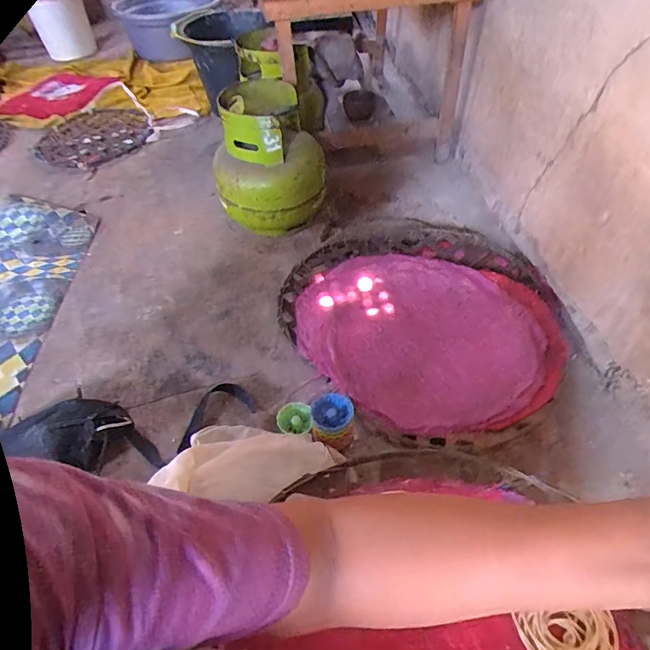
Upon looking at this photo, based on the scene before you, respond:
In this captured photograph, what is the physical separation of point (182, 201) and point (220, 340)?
471 mm

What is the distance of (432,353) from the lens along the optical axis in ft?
2.673

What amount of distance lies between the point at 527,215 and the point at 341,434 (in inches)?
26.30

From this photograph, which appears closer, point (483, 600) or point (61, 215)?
point (483, 600)

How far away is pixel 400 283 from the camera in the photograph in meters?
0.930

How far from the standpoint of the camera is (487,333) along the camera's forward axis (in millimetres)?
828

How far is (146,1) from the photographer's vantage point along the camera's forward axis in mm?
1501

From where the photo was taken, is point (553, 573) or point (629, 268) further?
point (629, 268)

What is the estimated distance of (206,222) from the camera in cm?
110.0

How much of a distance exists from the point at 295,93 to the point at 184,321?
0.583 meters

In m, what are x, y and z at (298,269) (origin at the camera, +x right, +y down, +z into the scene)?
(-0.058, -0.123, 1.009)

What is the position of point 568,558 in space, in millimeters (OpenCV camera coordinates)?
(147, 141, 275)

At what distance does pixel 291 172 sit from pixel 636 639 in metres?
0.878

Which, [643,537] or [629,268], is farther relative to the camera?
[629,268]

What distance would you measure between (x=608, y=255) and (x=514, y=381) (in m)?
0.259

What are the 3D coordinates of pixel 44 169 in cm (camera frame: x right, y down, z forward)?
(-75.2, -41.7, 121.6)

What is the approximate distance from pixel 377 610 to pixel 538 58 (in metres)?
1.026

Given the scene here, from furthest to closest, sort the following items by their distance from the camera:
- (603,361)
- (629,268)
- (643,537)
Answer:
1. (603,361)
2. (629,268)
3. (643,537)

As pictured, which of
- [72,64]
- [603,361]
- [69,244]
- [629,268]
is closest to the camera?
[629,268]

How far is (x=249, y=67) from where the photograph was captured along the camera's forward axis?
1.097 metres

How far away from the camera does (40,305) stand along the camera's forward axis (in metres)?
0.947

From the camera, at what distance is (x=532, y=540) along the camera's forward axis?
28.5 centimetres

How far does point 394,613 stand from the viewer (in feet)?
0.960
